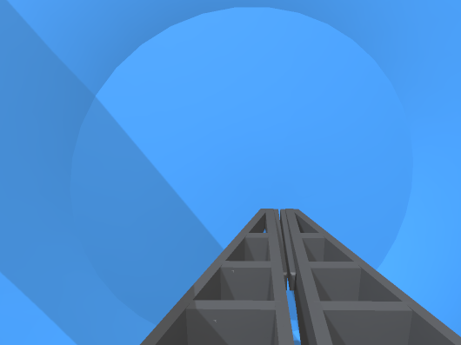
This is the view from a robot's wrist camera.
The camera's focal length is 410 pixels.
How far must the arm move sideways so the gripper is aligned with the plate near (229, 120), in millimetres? 17 mm left
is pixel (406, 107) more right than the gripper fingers Yes
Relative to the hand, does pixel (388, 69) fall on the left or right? Right
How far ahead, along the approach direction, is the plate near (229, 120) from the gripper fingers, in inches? 0.3 in
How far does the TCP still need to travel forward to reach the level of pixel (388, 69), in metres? 0.021 m
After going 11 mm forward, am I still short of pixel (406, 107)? Yes
